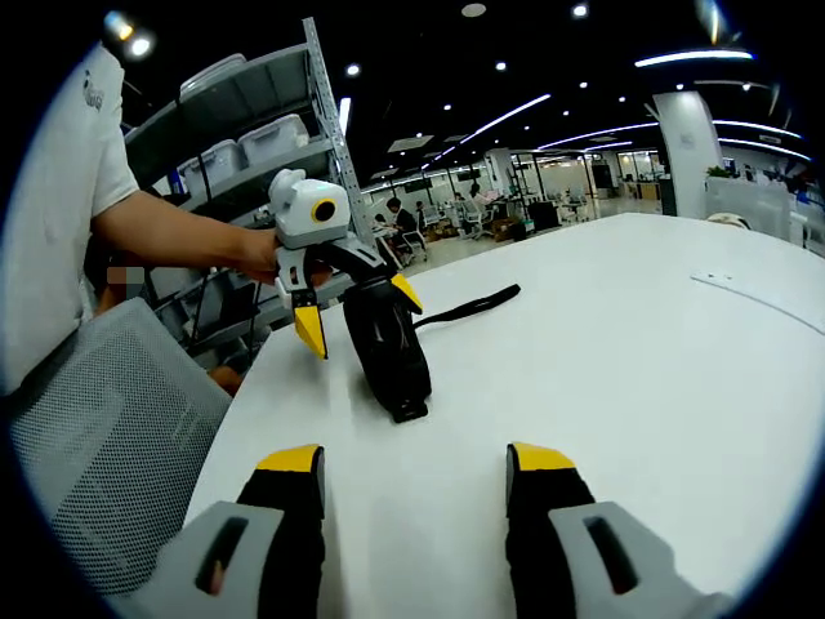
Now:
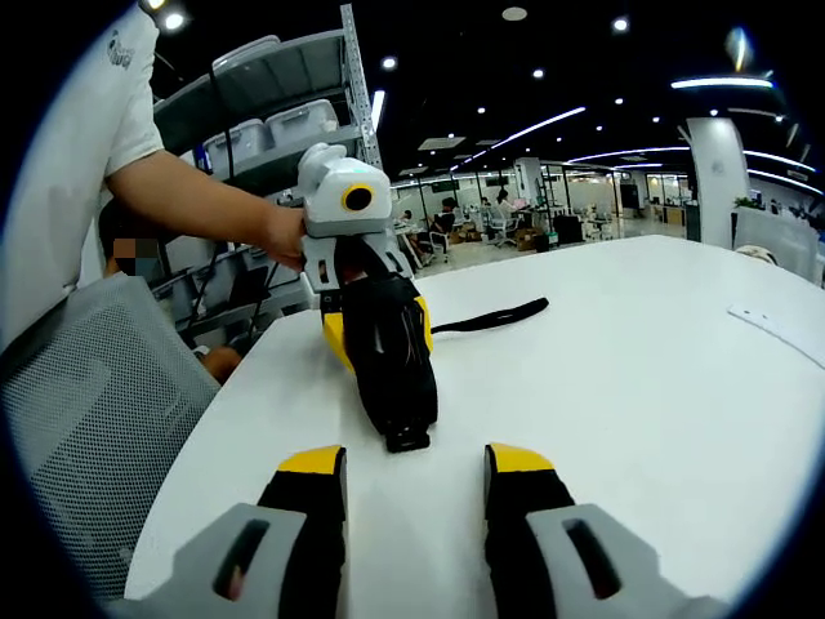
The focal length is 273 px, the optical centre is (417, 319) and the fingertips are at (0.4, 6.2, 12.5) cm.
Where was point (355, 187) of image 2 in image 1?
[321, 202]
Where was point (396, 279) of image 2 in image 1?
[385, 281]
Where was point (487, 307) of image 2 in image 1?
[466, 298]
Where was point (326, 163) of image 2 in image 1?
[293, 185]
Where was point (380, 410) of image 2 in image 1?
[382, 395]
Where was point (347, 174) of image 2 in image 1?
[313, 192]
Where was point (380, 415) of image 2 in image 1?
[382, 401]
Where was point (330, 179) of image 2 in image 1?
[299, 198]
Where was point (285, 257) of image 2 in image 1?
[262, 273]
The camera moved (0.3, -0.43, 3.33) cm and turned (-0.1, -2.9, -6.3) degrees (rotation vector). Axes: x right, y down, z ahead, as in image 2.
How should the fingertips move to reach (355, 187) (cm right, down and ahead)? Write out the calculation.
In image 1: (321, 202)
Lens distortion: too large to triangulate
Depth ≈ 19.2 cm
Right of the camera ≈ -4.8 cm
Down from the camera ≈ -10.3 cm
Offset = (right, down, depth) − fingertips = (-4.8, -10.3, 19.2) − (0.4, 6.2, 12.5) = (-5.2, -16.5, 6.7) cm
If I closed now, would that point be between the fingertips? no
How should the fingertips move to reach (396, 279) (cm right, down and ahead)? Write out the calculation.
In image 1: (385, 281)
Lens distortion: small
Without the rotation = (385, 281) rotated by (0.1, 2.9, 6.3) degrees = (403, 278)
Parallax in x = 403 − 396 = 7 px, too small to triangulate
Depth ≈ 16.4 cm
Right of the camera = (x − centre x) × depth ÷ focal length = (396 − 417) × 16.4 ÷ 273 = -1.3 cm
Down from the camera = (y − centre y) × depth ÷ focal length = (279 − 319) × 16.4 ÷ 273 = -2.4 cm
Offset = (right, down, depth) − fingertips = (-1.3, -2.4, 16.4) − (0.4, 6.2, 12.5) = (-1.7, -8.6, 3.9) cm
If I closed now, would that point be between the fingertips? no
